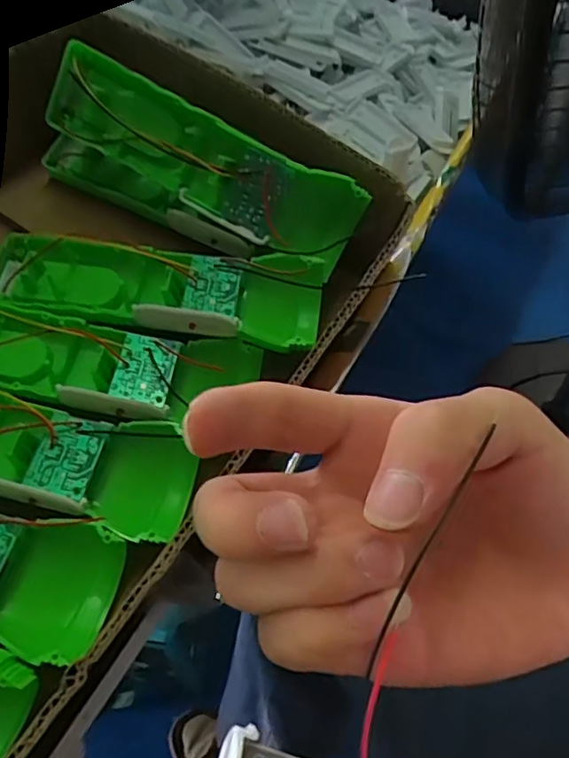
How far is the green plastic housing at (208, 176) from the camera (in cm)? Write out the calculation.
Endpoints: (49, 98), (344, 248)
Actual size ≈ 16.6 cm
Size in the image = √((344 - 49)² + (248 - 98)²) = 331 px
Focal length ≈ 610 px
Depth = focal length · actual size / size in the image = 610 · 16.6 / 331 = 30.6 cm
